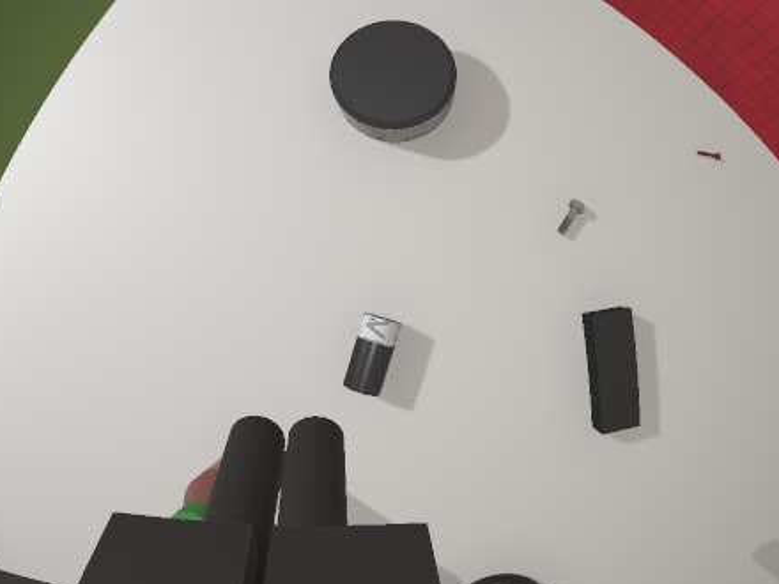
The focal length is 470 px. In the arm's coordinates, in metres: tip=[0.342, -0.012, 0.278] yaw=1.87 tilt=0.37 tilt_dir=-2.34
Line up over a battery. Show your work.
Battery: at (372, 354)
Spot straight below the gripper: (374, 344)
Gap right in the image: about -0.001 m
Gap up in the image: about -0.007 m
Image right, in the arm's axes = (cos(yaw), sin(yaw)) = (cos(1.87), sin(1.87)) = (-0.295, 0.956)
Image up, in the arm's axes = (-sin(yaw), cos(yaw)) = (-0.956, -0.295)
Move = gap right * image right + gap up * image up = -0.001 * (-0.295, 0.956) + (-0.007) * (-0.956, -0.295) = (0.007, 0.001) m
Target = tip + move = (0.342, -0.012) + (0.007, 0.001) = (0.349, -0.011) m
Length of the move = sqrt(0.007^2 + 0.001^2) = 0.007 m
Lined up before moving (within 0.02 m)? 0.007 < 0.02, so yes
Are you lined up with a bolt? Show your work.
Bolt: at (570, 215)
Spot straight below the gripper: (374, 344)
Gap right in the image: about 0.134 m
Gap up in the image: about 0.086 m
Image right, in the arm's axes = (cos(yaw), sin(yaw)) = (cos(1.87), sin(1.87)) = (-0.295, 0.956)
Image up, in the arm's axes = (-sin(yaw), cos(yaw)) = (-0.956, -0.295)
Move = gap right * image right + gap up * image up = 0.134 * (-0.295, 0.956) + 0.086 * (-0.956, -0.295) = (-0.122, 0.103) m
Target = tip + move = (0.342, -0.012) + (-0.122, 0.103) = (0.220, 0.091) m
Length of the move = sqrt((-0.122)^2 + 0.103^2) = 0.160 m
Lined up (within 0.02 m)? 0.160 >= 0.02, so no
